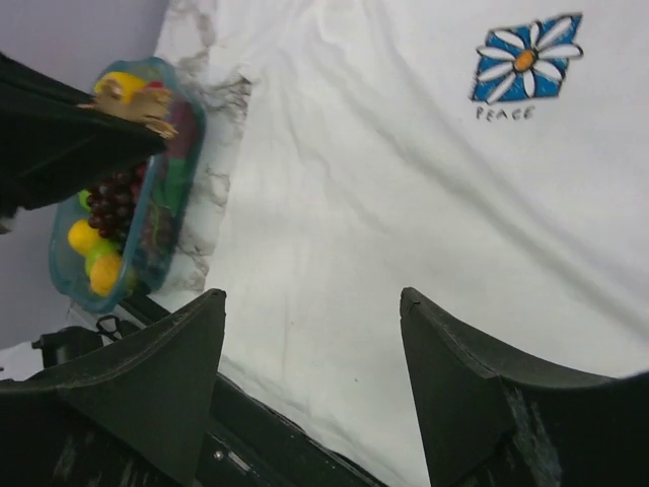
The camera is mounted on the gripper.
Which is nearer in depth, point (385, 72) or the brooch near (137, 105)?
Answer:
The brooch near (137, 105)
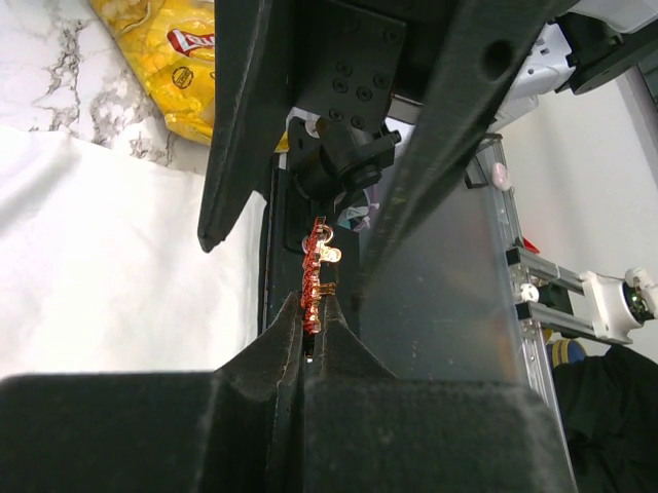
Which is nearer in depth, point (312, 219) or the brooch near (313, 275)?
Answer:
The brooch near (313, 275)
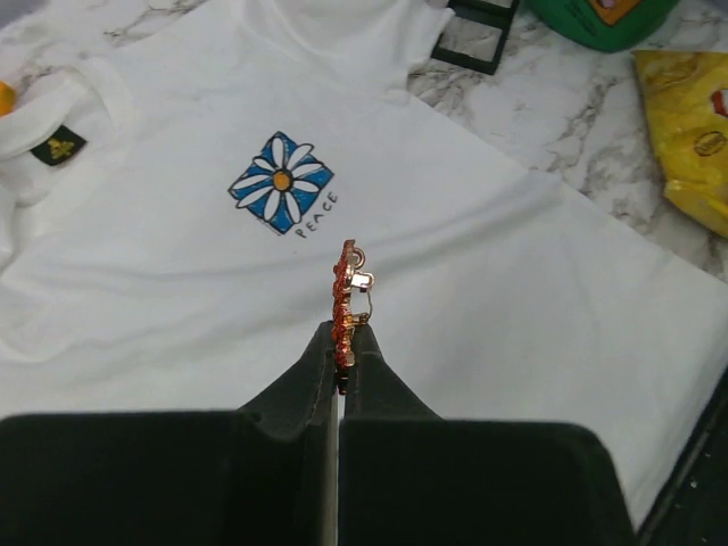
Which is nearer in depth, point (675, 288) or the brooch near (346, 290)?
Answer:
The brooch near (346, 290)
